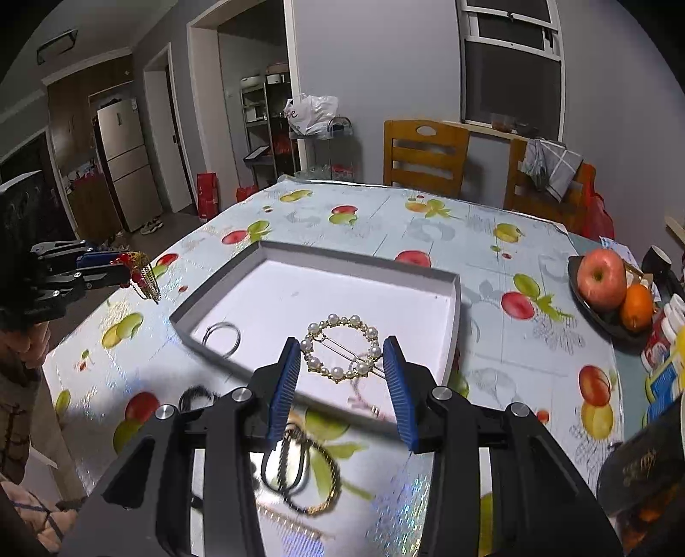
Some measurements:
Operator: What's the distance to the point at (197, 468) from the camera position? Answer in millimetres. A rough figure will do.
Robot: 162mm
Operator: Taking depth into account, what's the distance between the point at (481, 431) and the point at (494, 421)? Answer in millimetres. A rough figure will do.
Robot: 7mm
Operator: Camera-wise, the point at (119, 212) or the point at (174, 300), which is closer?
Robot: The point at (174, 300)
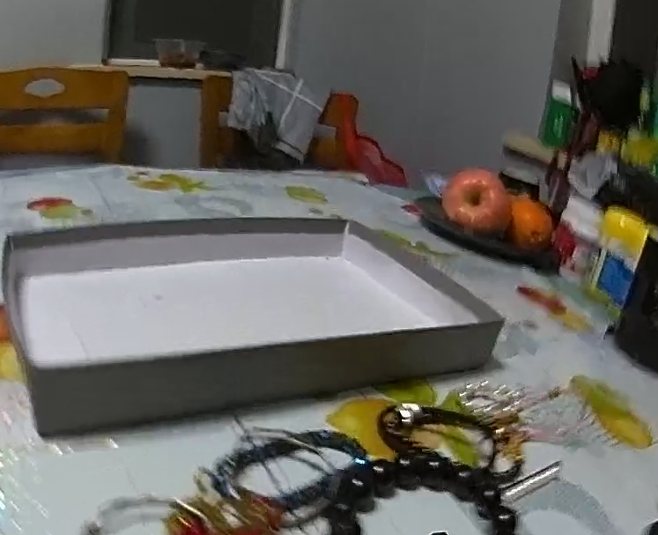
Operator: What's the distance to the point at (408, 139) from the camera position? Answer in millimetres. A rough figure will do.
Robot: 1665mm
Operator: Taking depth into account, what's the distance between the point at (43, 138) and the point at (58, 271)? Answer in millimetres. A rough figure will do.
Robot: 1003mm
Operator: Camera-wise, the point at (43, 138) or the point at (508, 526), which is closer?
Robot: The point at (508, 526)
